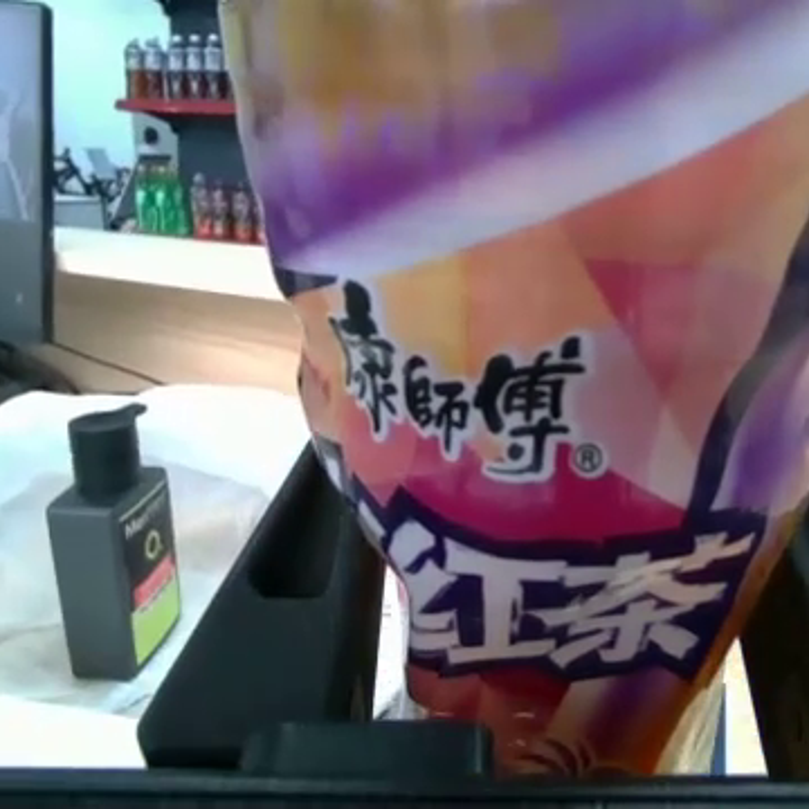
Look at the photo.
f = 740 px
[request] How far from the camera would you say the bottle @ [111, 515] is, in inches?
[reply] 14.1 in
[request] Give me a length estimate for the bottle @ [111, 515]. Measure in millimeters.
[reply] 137 mm
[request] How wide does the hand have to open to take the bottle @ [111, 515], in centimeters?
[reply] 6.3 cm
